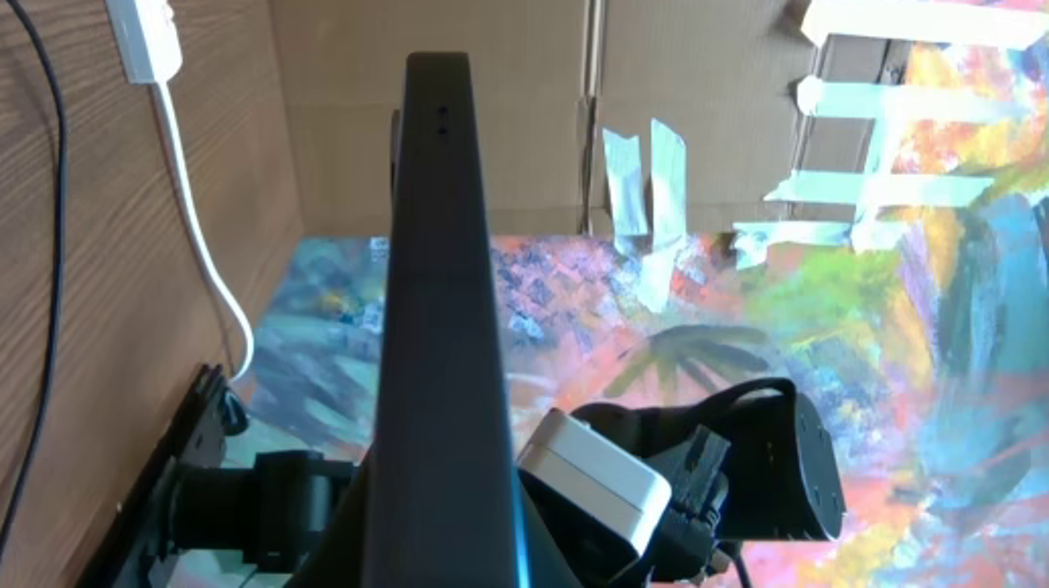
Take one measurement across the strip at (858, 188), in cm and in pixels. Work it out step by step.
Actual size ≈ 31.2 cm
Edge pixels: (780, 186), (981, 193)
Size in the image = √((981 - 780)² + (193 - 186)²) = 201 px
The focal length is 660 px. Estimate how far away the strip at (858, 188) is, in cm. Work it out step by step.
Distance = focal length · actual size / size in the image = 660 · 31.2 / 201 = 102.4 cm
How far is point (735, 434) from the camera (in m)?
0.26
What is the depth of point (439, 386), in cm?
7.5
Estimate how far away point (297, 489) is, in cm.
48.7
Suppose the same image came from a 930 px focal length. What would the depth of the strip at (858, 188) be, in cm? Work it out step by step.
Distance = focal length · actual size / size in the image = 930 · 31.2 / 201 = 144.4 cm
